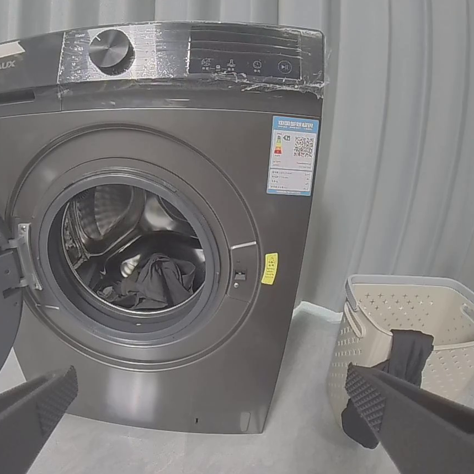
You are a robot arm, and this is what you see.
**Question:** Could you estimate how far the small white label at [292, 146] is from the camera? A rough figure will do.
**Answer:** approx. 39 cm

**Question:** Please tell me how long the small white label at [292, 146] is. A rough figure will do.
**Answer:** approx. 11 cm

